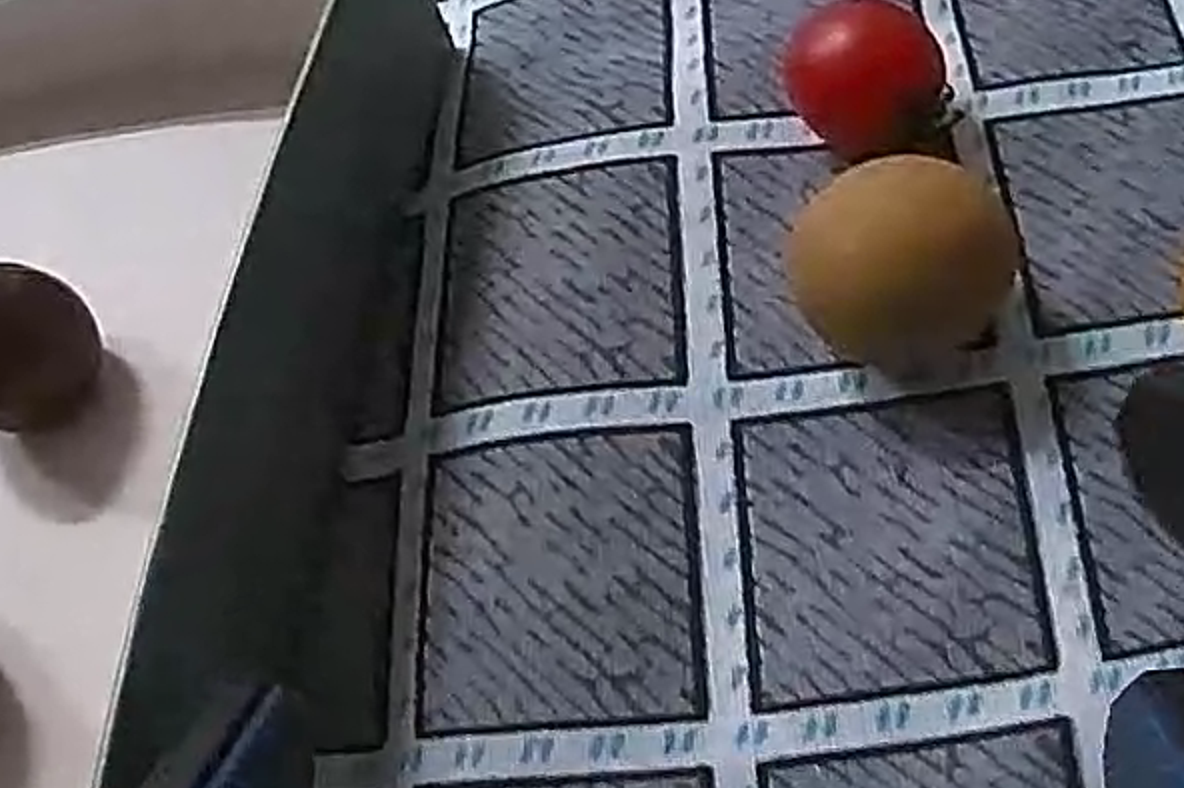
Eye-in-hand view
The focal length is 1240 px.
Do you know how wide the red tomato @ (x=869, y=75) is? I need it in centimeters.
Maybe 2.2 cm.
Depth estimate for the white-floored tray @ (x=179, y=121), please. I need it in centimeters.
The camera is 20.1 cm from the white-floored tray @ (x=179, y=121).
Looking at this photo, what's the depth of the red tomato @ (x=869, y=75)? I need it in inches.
Estimated at 6.3 in.
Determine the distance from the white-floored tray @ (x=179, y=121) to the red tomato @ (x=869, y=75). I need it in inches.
About 4.8 in apart.
